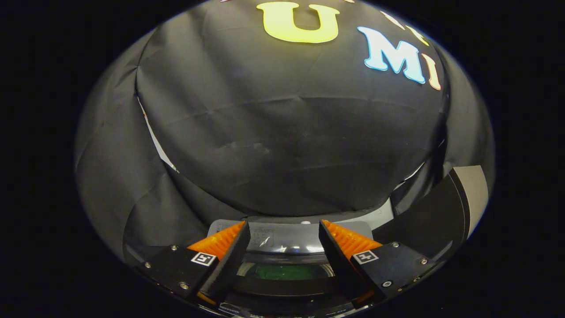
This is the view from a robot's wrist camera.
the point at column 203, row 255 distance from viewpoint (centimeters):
6.6
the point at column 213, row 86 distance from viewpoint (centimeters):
26.9
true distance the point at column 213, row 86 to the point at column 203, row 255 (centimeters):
37.2
